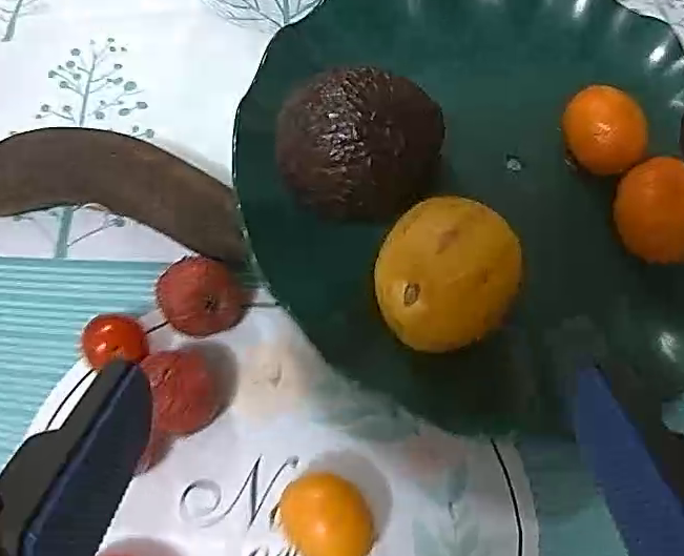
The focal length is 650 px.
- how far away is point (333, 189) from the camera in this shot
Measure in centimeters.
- about 23.0 centimeters
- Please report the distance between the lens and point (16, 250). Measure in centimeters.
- about 26.6 centimeters
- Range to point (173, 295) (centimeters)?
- about 23.2 centimeters
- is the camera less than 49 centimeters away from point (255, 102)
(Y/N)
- Y
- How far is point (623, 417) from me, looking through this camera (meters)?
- about 0.095 meters
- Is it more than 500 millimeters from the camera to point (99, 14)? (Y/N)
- N
